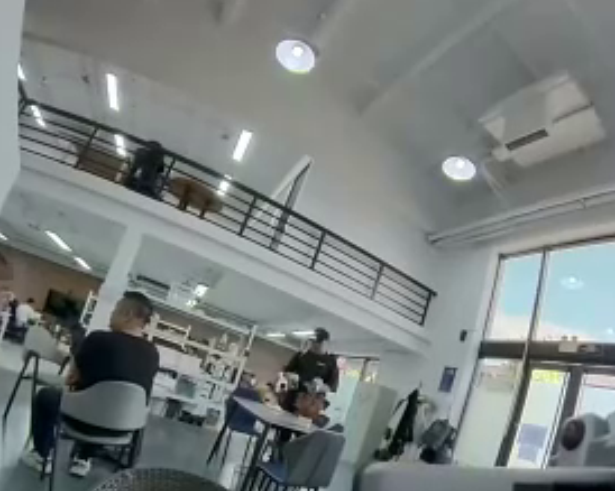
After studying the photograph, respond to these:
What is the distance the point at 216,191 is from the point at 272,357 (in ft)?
11.716

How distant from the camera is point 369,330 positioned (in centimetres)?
572.2

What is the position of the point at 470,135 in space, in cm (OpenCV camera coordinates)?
(271.9, -201.1, 577.6)

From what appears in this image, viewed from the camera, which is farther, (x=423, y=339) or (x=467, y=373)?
(x=423, y=339)

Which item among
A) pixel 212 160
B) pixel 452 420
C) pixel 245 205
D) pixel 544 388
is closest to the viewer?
pixel 544 388

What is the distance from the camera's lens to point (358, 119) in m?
6.573

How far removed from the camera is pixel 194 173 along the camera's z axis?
6056 millimetres

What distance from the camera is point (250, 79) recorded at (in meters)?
6.066

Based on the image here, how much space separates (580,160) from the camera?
460.9 cm

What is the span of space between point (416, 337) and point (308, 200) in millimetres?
3197

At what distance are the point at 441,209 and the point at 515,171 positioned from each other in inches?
71.97

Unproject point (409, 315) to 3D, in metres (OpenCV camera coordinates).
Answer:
(1.980, 1.270, 6.335)

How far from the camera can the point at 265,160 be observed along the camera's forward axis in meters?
7.051

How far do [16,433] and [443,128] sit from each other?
6950 millimetres

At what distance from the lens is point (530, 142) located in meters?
4.043

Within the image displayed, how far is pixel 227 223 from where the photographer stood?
5.750 metres

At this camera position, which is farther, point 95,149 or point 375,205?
point 375,205

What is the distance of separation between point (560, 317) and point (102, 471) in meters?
5.897

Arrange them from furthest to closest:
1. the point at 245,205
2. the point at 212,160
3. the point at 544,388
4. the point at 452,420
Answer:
the point at 212,160 → the point at 245,205 → the point at 452,420 → the point at 544,388

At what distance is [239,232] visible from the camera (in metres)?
5.626

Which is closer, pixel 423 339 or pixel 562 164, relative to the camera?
pixel 562 164

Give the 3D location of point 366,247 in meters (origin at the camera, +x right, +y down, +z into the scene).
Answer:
(1.104, 0.020, 6.452)

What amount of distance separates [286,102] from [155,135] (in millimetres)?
3299
